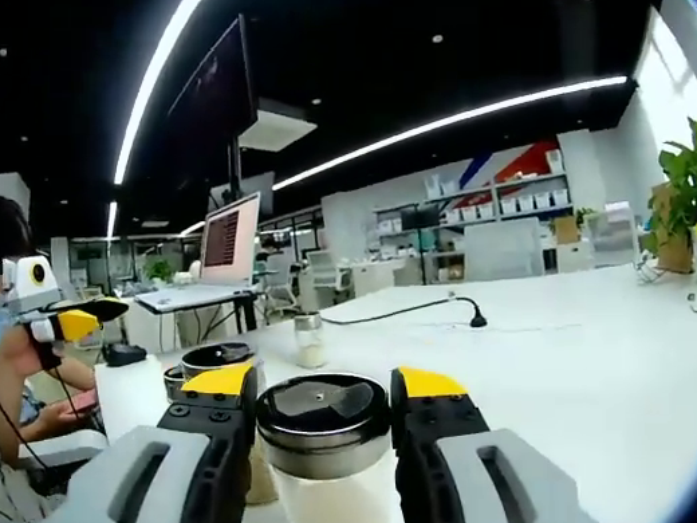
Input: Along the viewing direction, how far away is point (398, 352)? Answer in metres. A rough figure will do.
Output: 0.5 meters.
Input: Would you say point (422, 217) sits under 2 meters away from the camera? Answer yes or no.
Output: No.
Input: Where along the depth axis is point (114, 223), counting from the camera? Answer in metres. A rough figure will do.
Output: About 4.5 meters from the camera.
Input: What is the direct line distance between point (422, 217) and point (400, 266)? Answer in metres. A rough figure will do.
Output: That's roughly 0.8 meters.
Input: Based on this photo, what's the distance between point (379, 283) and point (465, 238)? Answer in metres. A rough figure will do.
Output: It comes to 2.1 meters.
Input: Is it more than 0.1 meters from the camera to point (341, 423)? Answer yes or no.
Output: No.
